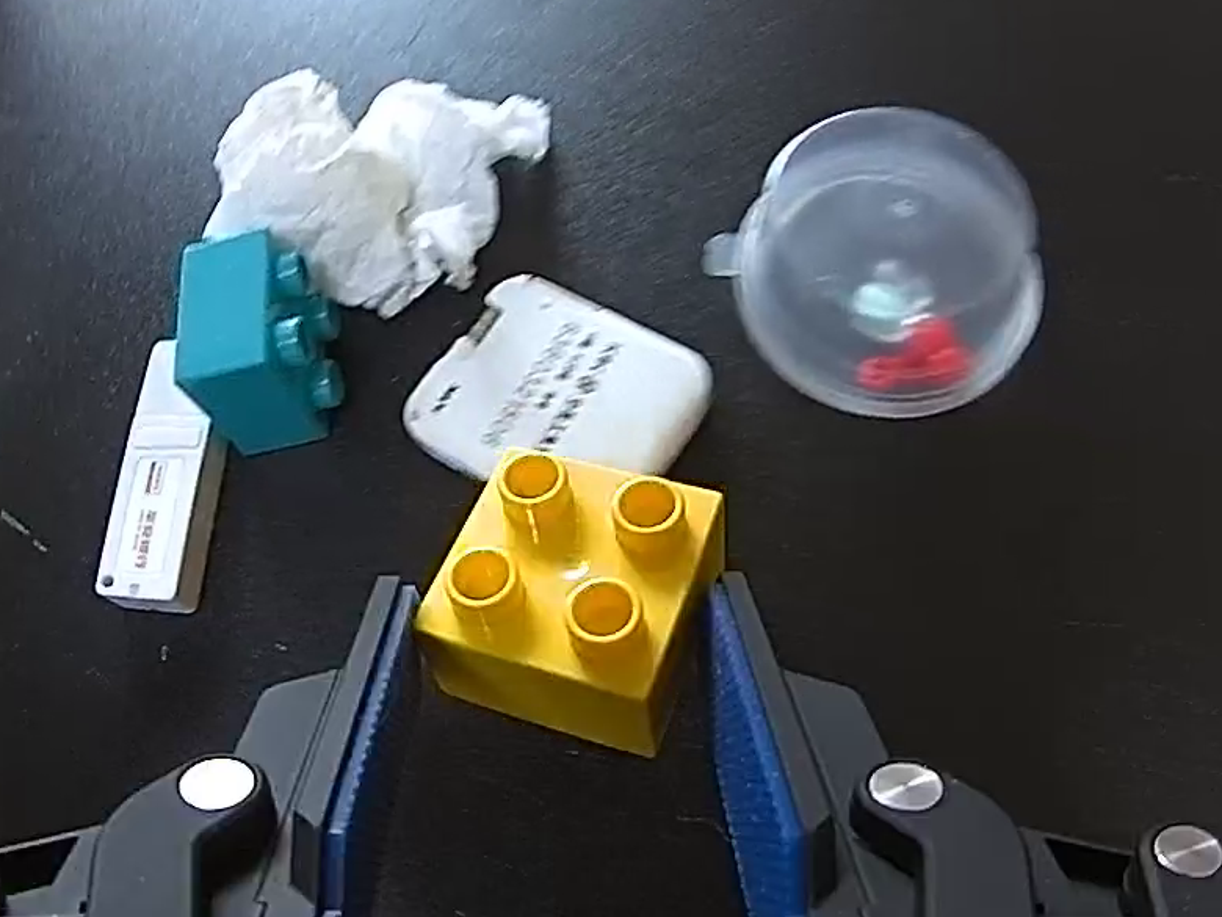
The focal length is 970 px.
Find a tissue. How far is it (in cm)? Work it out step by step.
Location: (392, 204)
Endpoints: (217, 168), (497, 213)
Size in pixels = √((497 − 217)² + (213 − 168)²) = 284 px
Actual size ≈ 5.8 cm
Distance from the camera = focal length × actual size / size in pixels = 970 × 5.8 / 284 = 19.8 cm
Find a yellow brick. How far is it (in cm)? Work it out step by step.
Location: (556, 615)
Endpoints: (451, 551), (688, 628)
Size in pixels = √((688 − 451)² + (628 − 551)²) = 249 px
Actual size ≈ 3.1 cm
Distance from the camera = focal length × actual size / size in pixels = 970 × 3.1 / 249 = 12.1 cm
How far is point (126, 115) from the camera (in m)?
0.254
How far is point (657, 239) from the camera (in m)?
0.198
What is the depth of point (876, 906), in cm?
6.6
